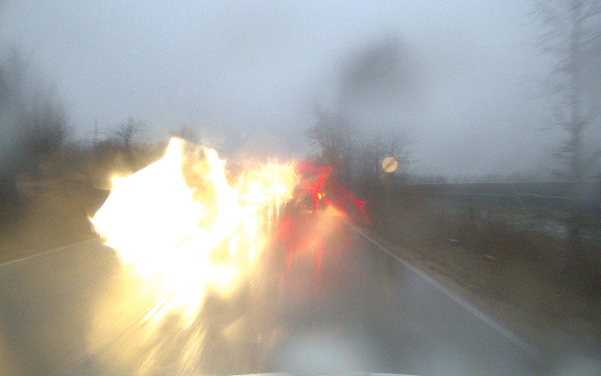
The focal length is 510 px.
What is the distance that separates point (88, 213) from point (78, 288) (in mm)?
16269

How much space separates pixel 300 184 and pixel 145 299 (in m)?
12.8

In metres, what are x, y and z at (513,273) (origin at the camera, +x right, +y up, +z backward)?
(4.10, -1.67, -9.96)

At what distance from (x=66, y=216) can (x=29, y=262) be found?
11.1m

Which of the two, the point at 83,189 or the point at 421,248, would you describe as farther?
the point at 83,189

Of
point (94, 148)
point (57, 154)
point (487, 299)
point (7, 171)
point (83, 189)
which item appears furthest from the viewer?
point (94, 148)

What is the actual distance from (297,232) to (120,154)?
15653 millimetres

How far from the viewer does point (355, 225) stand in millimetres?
19285

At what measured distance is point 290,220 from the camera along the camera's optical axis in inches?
756

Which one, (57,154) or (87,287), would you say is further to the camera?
(57,154)

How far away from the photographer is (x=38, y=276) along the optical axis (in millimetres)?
8328

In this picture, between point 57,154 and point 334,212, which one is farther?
point 57,154

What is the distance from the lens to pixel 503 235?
15.7m

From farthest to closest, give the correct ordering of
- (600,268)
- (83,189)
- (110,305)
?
1. (83,189)
2. (600,268)
3. (110,305)

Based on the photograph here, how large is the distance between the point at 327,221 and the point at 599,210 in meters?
10.1

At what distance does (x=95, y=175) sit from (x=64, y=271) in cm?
1796

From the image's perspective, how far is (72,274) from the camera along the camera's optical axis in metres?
8.64

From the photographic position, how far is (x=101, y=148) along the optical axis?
29189 mm

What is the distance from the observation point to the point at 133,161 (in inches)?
1264

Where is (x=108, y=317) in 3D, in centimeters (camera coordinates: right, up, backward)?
(-229, -147, -588)

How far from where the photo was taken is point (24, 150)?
1905 cm

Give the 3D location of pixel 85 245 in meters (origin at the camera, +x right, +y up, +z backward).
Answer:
(-5.61, -1.48, -12.88)

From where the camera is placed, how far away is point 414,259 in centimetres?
1099
